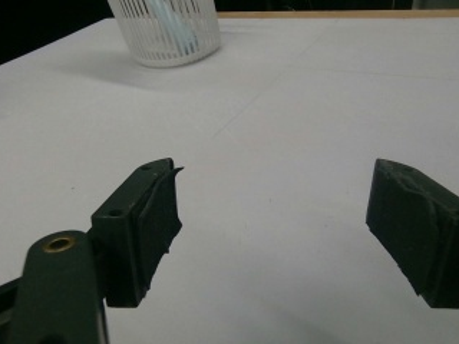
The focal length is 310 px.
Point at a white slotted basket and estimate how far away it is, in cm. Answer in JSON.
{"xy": [168, 27], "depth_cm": 34.4}
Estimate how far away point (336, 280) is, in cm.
14.7
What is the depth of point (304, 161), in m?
0.21
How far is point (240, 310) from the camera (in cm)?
14.3
